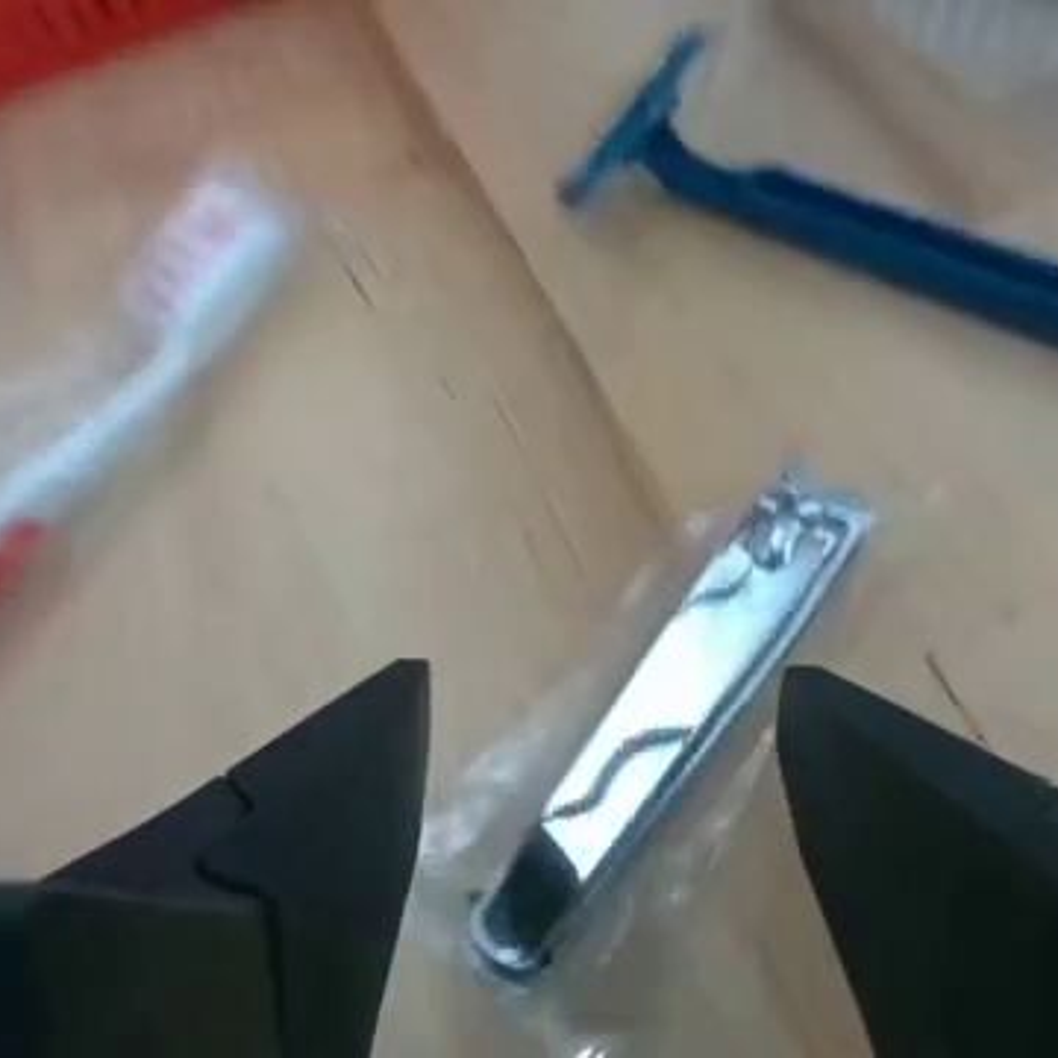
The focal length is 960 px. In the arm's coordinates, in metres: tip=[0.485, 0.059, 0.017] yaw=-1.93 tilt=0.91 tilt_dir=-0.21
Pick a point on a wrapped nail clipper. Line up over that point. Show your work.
Wrapped nail clipper: at (665, 721)
Going straight down, the gripper lands at: (644, 750)
Gap right in the picture ≈ 0.003 m
Gap up in the picture ≈ 0.003 m
Picture right, in the arm's axes = (cos(yaw), sin(yaw)) = (cos(-1.93), sin(-1.93)) = (-0.352, -0.936)
Picture up, in the arm's axes = (-sin(yaw), cos(yaw)) = (0.936, -0.352)
Move = gap right × picture right + gap up × picture up = 0.003 × (-0.352, -0.936) + 0.003 × (0.936, -0.352) = (0.002, -0.004) m
Goal = tip + move = (0.485, 0.059) + (0.002, -0.004) = (0.487, 0.055) m
Distance to move = √(0.002² + (-0.004)²) = 0.004 m
Lined up already (within 0.02 m)? 0.004 < 0.02, so yes
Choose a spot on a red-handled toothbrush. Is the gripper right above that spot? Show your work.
Red-handled toothbrush: at (13, 504)
Going straight down, the gripper lands at: (644, 750)
Gap right in the picture ≈ -0.103 m
Gap up in the picture ≈ 0.046 m
Picture right, in the arm's axes = (cos(yaw), sin(yaw)) = (cos(-1.93), sin(-1.93)) = (-0.352, -0.936)
Picture up, in the arm's axes = (-sin(yaw), cos(yaw)) = (0.936, -0.352)
Move = gap right × picture right + gap up × picture up = -0.103 × (-0.352, -0.936) + 0.046 × (0.936, -0.352) = (0.079, 0.080) m
Goal = tip + move = (0.485, 0.059) + (0.079, 0.080) = (0.564, 0.139) m
Distance to move = √(0.079² + 0.080²) = 0.112 m
Lined up (within 0.02 m)? 0.112 ≥ 0.02, so no
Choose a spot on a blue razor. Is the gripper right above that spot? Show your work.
Blue razor: at (927, 251)
Going straight down, the gripper lands at: (644, 750)
Gap right in the picture ≈ 0.051 m
Gap up in the picture ≈ 0.079 m
Picture right, in the arm's axes = (cos(yaw), sin(yaw)) = (cos(-1.93), sin(-1.93)) = (-0.352, -0.936)
Picture up, in the arm's axes = (-sin(yaw), cos(yaw)) = (0.936, -0.352)
Move = gap right × picture right + gap up × picture up = 0.051 × (-0.352, -0.936) + 0.079 × (0.936, -0.352) = (0.056, -0.076) m
Goal = tip + move = (0.485, 0.059) + (0.056, -0.076) = (0.541, -0.017) m
Distance to move = √(0.056² + (-0.076)²) = 0.094 m
Lined up (within 0.02 m)? 0.094 ≥ 0.02, so no
